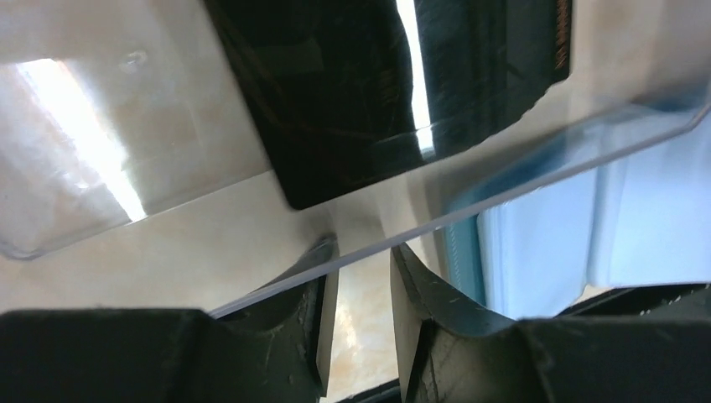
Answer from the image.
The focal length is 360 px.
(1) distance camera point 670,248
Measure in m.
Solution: 0.180
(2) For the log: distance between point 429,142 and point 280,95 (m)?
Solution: 0.059
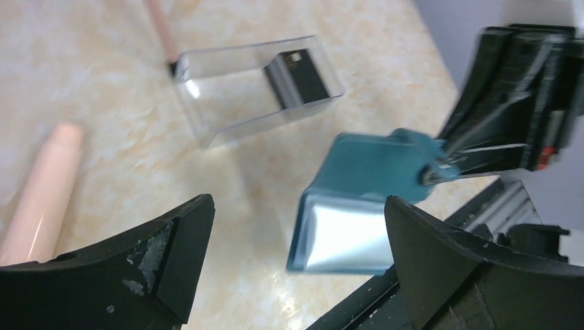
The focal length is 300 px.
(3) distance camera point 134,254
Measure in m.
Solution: 0.078
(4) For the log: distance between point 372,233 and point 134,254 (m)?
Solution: 0.216
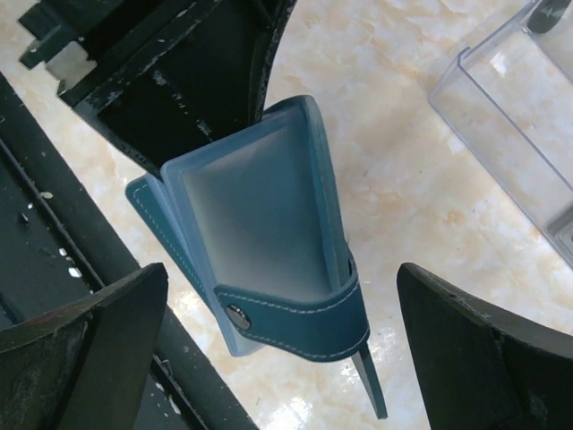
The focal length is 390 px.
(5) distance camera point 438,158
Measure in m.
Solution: 0.288
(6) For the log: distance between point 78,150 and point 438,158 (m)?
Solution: 0.277
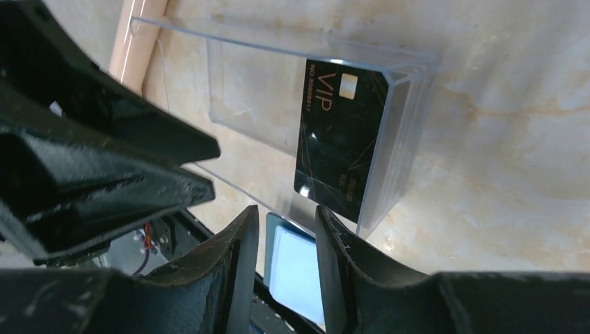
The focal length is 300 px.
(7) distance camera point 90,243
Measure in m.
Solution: 0.141
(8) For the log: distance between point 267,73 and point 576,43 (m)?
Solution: 0.174
